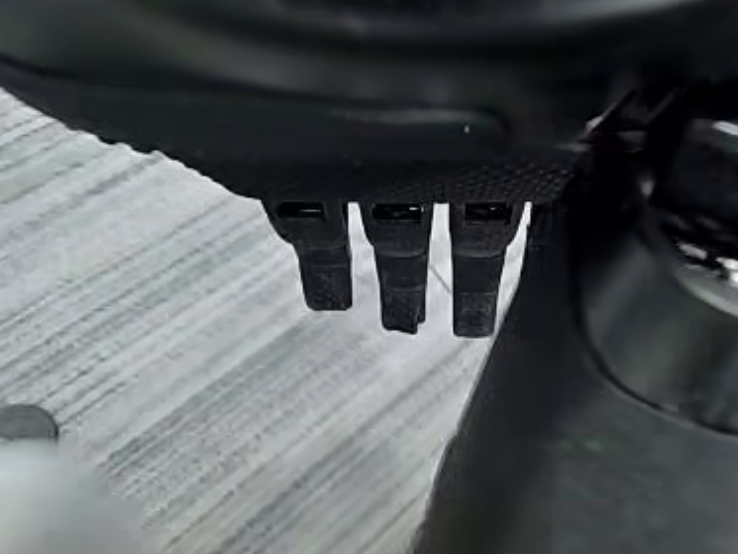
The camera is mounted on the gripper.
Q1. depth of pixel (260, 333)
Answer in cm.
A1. I'd say 63.8 cm.

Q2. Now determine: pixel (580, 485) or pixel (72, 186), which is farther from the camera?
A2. Pixel (72, 186), it's more distant.

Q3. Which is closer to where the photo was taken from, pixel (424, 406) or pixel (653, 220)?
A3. Pixel (653, 220) is closer to the camera.

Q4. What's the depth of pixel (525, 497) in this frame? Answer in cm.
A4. Roughly 6.4 cm from the viewpoint.

